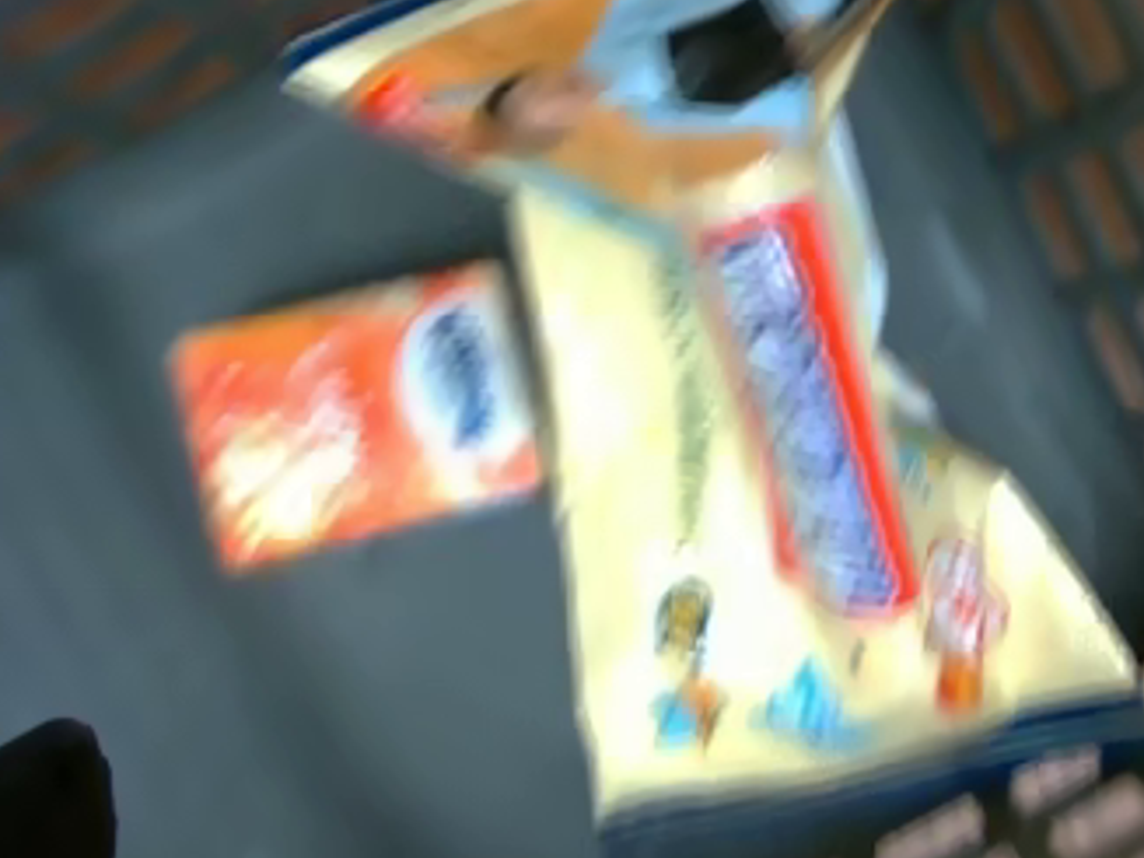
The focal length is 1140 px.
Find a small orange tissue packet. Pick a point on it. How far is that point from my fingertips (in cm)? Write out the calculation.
Where the fingertips would meet: at (639, 791), depth ~ 9.5 cm
Small orange tissue packet: at (355, 404), depth ~ 25.7 cm
Forward = object depth - fingertip depth = 25.7 - 9.5 = 16.2 cm
Right of the fingertips ~ -6.6 cm
Down from the fingertips ~ -3.0 cm
Straight-line distance = sqrt(forward**2 + right**2 + down**2) = sqrt(16.2**2 + (-6.6)**2 + (-3.0)**2) = 17.7 cm
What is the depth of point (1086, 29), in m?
0.213
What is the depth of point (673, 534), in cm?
26.3
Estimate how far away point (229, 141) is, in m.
0.271
